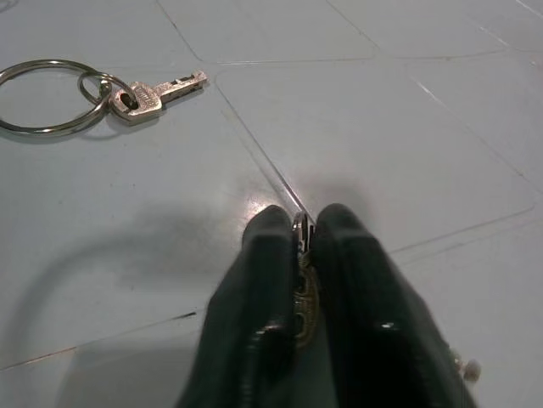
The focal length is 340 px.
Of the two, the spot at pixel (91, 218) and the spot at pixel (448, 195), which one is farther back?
The farther one is the spot at pixel (448, 195).
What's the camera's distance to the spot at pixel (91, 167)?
11.9cm from the camera.
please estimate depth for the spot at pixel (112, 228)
That's 10.8cm.
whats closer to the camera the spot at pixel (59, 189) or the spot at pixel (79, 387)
The spot at pixel (79, 387) sits closer.
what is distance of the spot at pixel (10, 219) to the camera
I'd estimate 10.3cm.
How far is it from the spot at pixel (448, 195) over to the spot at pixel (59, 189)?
That's roughly 15.0cm.
